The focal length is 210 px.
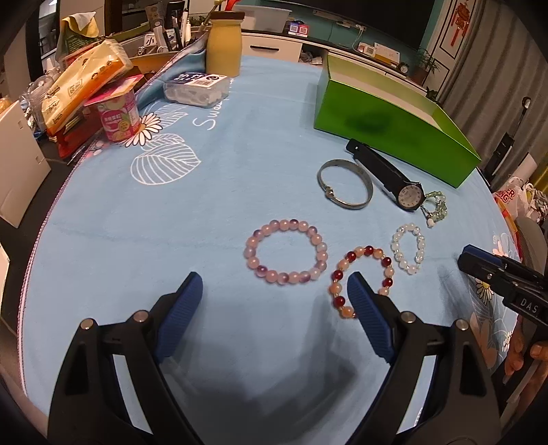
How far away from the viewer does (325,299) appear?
0.13 meters

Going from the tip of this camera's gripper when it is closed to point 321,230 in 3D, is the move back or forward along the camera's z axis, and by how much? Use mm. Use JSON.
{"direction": "forward", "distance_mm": 36}

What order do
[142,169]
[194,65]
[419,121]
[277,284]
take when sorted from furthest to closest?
[194,65] > [419,121] > [142,169] > [277,284]

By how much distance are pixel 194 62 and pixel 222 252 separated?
13.00 inches

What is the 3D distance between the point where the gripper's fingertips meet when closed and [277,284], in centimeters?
1.2

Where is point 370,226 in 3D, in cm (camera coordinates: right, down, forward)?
(8.7, 0.8, 17.7)

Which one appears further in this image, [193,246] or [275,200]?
[275,200]

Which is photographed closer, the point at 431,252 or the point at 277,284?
the point at 277,284

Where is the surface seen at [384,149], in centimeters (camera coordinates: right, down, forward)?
(15.1, -9.3, 25.1)

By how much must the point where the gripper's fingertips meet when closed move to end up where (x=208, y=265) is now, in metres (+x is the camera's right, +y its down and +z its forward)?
(-0.044, -0.002, 0.004)

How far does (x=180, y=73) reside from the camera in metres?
0.25

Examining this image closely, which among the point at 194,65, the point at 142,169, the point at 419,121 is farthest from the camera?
the point at 194,65

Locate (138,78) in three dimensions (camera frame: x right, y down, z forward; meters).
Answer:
(-0.160, -0.164, 0.168)

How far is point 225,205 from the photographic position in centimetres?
16.4

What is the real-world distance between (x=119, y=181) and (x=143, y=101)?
0.497ft

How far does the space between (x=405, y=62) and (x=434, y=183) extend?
2.35 metres

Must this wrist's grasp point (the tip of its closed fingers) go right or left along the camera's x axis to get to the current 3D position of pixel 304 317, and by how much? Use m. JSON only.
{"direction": "right", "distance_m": 0.020}

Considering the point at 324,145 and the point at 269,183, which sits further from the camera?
the point at 324,145

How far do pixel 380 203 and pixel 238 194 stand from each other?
5.55 inches

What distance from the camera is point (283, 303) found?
12.9cm

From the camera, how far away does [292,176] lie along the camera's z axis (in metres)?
0.20

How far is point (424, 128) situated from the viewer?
0.669ft

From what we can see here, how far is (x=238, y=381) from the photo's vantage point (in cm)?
9.6

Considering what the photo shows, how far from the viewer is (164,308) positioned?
0.08 meters

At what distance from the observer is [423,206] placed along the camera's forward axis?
8.29 inches

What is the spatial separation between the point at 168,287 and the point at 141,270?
0.079 ft

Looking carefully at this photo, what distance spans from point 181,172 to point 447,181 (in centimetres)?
37.8
